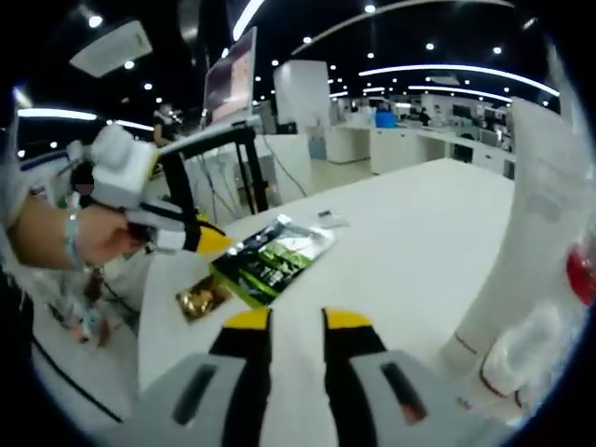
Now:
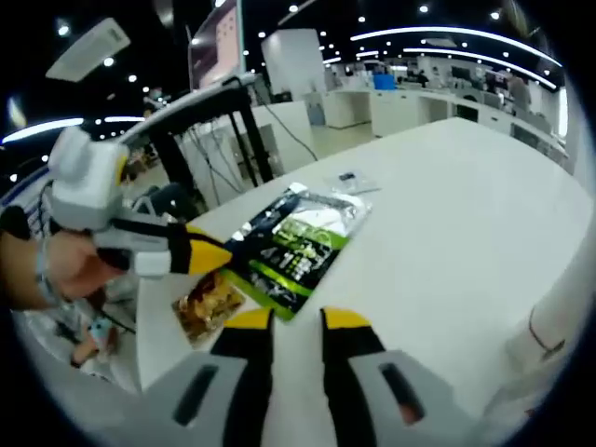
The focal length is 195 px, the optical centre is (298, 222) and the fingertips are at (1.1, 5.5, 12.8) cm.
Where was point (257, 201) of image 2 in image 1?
[250, 226]
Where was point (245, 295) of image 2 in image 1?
[233, 293]
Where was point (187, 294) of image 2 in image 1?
[188, 289]
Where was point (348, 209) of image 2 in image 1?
[319, 239]
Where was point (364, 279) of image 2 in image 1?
[319, 290]
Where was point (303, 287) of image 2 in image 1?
[274, 290]
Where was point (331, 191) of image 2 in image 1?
[309, 224]
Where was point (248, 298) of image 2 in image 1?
[235, 296]
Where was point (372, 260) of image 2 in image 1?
[328, 277]
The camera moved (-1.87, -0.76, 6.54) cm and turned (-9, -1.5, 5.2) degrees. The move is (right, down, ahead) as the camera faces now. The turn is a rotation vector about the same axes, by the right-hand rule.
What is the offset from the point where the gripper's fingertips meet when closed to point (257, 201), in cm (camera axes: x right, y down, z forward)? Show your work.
In image 1: (250, 226)
Lens distortion: small
With the camera's turn undone = (250, 226) rotated by (9, 1.5, -5.2) degrees = (254, 199)
Shift in x = 254 − 257 = -3 px, too small to triangulate
Estimated depth ≈ 27.2 cm
Right of the camera = (x − centre x) × depth ÷ focal length = (257 − 298) × 27.2 ÷ 195 = -5.7 cm
Down from the camera = (y − centre y) × depth ÷ focal length = (201 − 222) × 27.2 ÷ 195 = -2.9 cm
From the fingertips = (right, down, depth) − fingertips = (-5.7, -2.9, 27.2) − (1.1, 5.5, 12.8) = (-6.8, -8.4, 14.4) cm
Between the fingers? no
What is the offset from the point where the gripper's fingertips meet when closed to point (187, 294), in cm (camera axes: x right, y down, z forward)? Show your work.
In image 1: (188, 289)
Lens distortion: too large to triangulate
Estimated depth ≈ 16.1 cm
Right of the camera ≈ -10.9 cm
Down from the camera ≈ 7.2 cm
From the fingertips = (right, down, depth) − fingertips = (-10.9, 7.2, 16.1) − (1.1, 5.5, 12.8) = (-12.0, 1.7, 3.3) cm
Between the fingers? no
